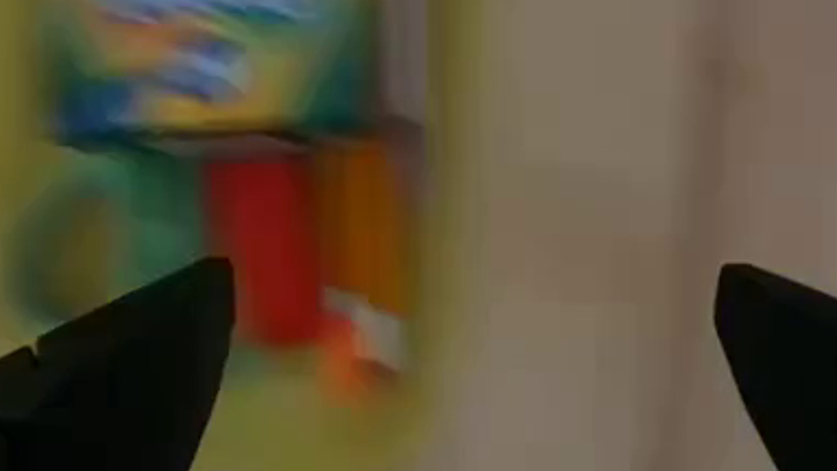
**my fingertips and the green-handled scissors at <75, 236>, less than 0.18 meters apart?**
yep

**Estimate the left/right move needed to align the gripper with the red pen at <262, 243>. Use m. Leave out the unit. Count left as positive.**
+0.049

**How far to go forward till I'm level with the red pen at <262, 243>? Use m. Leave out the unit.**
0.058

